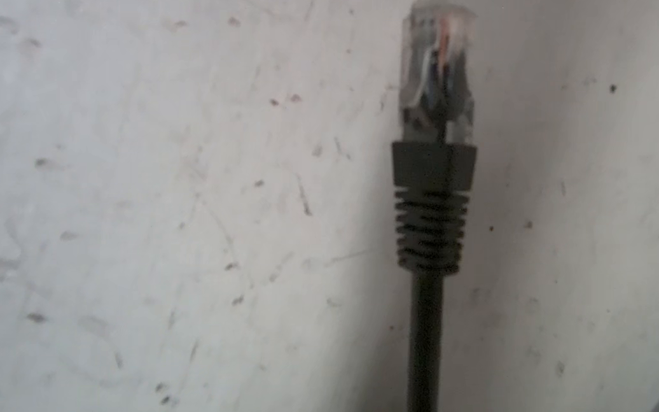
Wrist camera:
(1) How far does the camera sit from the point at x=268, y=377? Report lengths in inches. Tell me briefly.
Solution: I'd say 3.5 in.
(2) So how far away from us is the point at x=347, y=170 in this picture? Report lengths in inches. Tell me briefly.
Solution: Roughly 3.4 in from the viewpoint.
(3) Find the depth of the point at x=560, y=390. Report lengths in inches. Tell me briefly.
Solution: Depth: 4.3 in.
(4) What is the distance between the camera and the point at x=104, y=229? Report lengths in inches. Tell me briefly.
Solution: 3.1 in, roughly.
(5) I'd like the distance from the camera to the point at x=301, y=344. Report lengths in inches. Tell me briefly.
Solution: 3.6 in.
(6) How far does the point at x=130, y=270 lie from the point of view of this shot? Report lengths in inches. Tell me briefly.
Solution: Approximately 3.2 in.
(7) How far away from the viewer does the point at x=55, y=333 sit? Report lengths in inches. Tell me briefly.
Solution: 3.2 in or so.
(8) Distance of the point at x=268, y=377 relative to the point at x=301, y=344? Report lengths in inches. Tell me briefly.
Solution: About 0.3 in apart.
